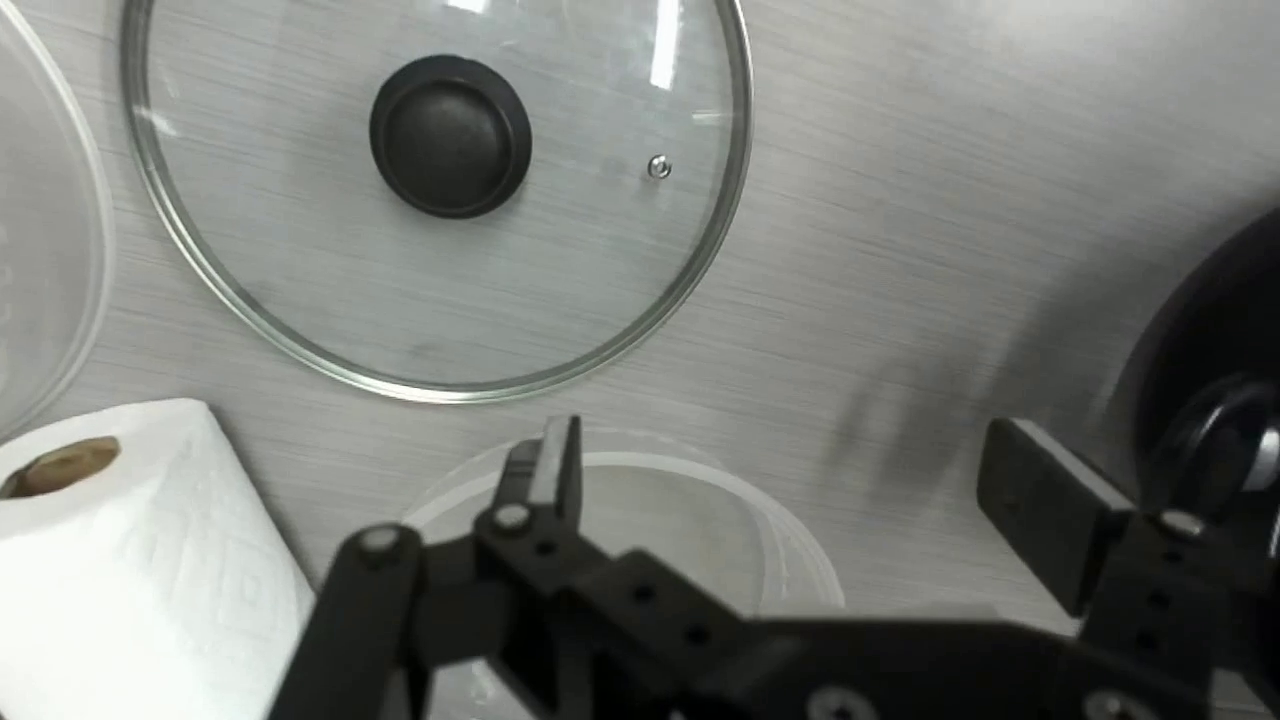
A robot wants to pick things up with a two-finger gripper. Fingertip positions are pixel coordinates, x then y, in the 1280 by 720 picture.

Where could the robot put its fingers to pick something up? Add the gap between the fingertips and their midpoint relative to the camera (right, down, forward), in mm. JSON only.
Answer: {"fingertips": [[369, 55], [539, 200]], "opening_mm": 78, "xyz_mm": [-70, -88, 278]}

